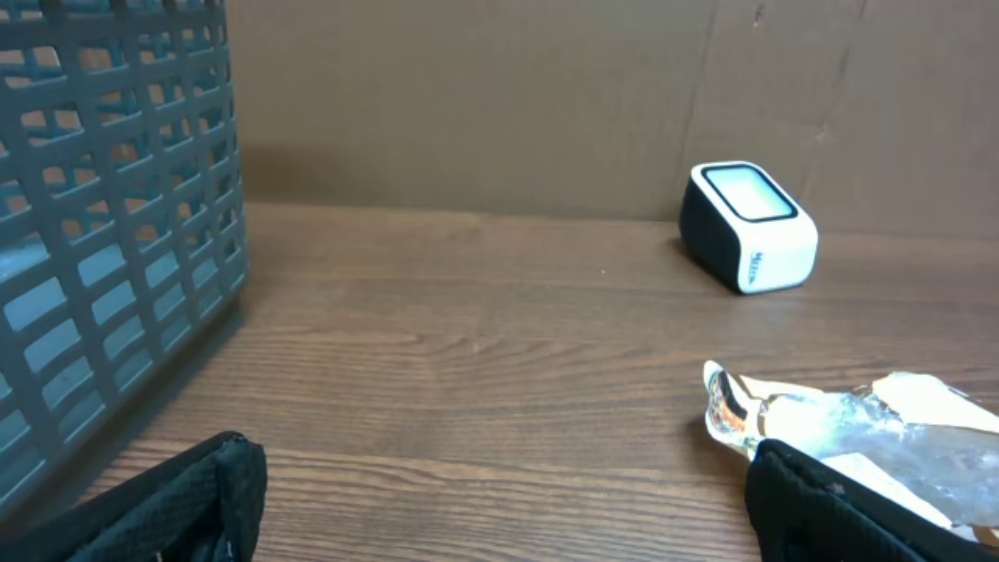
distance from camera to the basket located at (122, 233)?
around 257 millimetres
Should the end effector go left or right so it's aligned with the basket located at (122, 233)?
left
